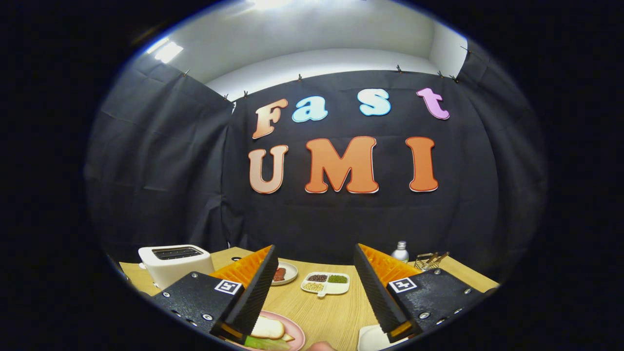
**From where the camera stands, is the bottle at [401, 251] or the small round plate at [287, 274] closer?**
bottle

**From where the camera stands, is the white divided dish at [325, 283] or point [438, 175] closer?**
white divided dish at [325, 283]

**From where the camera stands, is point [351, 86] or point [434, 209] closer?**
point [434, 209]

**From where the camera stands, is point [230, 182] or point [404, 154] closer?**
point [404, 154]

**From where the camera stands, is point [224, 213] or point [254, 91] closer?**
point [224, 213]

